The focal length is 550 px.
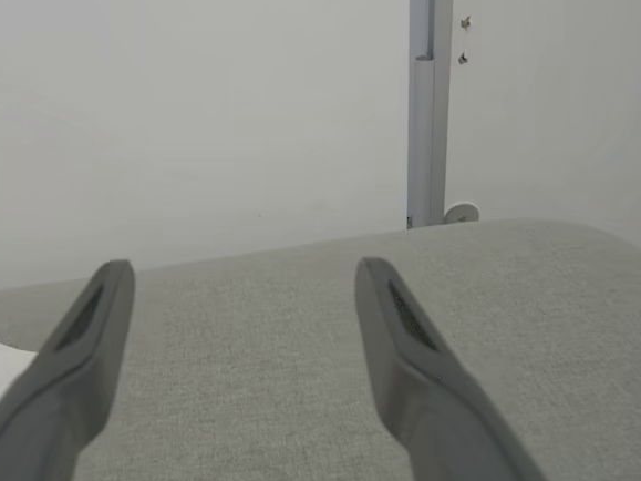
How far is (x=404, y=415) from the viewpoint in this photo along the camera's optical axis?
0.087 metres

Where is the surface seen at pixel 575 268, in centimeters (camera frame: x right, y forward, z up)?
(17.8, 42.7, -1.8)

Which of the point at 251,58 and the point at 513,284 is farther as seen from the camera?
the point at 251,58

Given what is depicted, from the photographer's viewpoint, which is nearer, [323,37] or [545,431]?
[545,431]

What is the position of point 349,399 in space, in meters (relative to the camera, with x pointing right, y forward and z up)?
(0.014, 0.311, -0.084)

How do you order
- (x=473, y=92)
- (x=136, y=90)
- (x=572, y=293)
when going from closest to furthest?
(x=572, y=293) → (x=136, y=90) → (x=473, y=92)

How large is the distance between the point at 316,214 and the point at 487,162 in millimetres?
234

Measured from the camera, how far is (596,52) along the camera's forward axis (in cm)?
66.5

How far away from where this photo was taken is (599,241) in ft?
1.539

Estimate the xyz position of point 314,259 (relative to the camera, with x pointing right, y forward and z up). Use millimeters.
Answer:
(-5, 441, -15)

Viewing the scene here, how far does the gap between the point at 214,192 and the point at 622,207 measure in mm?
546

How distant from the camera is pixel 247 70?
52.3 centimetres

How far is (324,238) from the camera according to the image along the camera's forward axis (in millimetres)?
636

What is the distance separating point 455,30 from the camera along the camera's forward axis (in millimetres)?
611

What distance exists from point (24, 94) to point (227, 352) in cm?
33.3

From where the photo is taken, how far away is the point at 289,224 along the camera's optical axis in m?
0.618

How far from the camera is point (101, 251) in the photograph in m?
0.576

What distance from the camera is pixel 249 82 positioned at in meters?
0.530

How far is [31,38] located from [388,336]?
49.8cm

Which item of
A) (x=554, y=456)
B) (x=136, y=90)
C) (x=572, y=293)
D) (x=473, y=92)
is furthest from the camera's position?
(x=473, y=92)

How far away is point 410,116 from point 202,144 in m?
0.229

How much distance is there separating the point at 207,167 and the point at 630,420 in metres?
0.405

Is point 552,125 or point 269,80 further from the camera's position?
point 552,125
